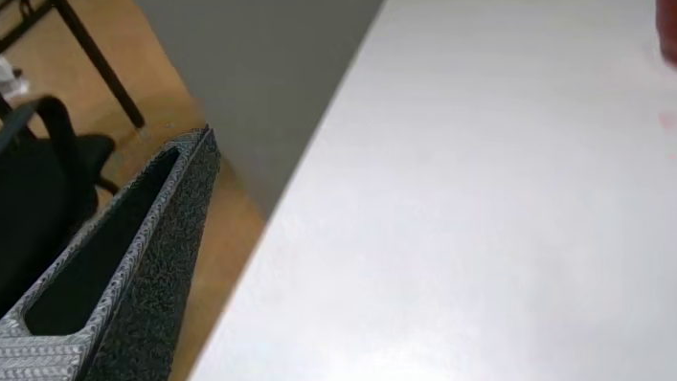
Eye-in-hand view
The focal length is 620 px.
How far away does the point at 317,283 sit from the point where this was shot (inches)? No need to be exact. 18 in
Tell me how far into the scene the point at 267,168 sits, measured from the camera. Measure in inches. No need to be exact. 48 in
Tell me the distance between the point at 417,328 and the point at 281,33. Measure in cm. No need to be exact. 63 cm
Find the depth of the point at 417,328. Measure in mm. 403 mm
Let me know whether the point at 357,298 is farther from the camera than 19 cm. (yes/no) yes
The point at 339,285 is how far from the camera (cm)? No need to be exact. 45 cm
